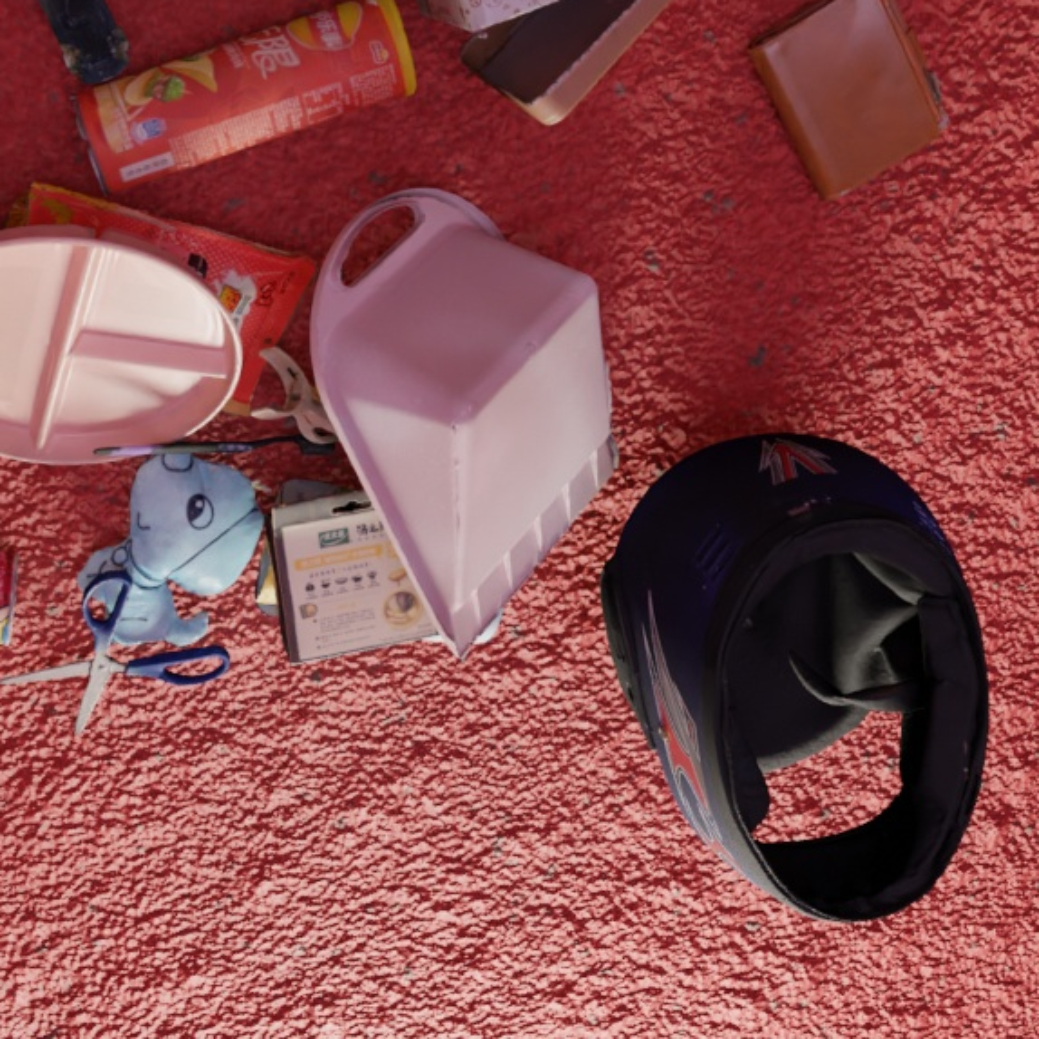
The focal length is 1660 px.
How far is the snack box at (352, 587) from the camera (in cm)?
117.0
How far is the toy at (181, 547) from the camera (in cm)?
118.8
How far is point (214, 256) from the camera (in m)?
1.079
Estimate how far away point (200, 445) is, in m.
1.146
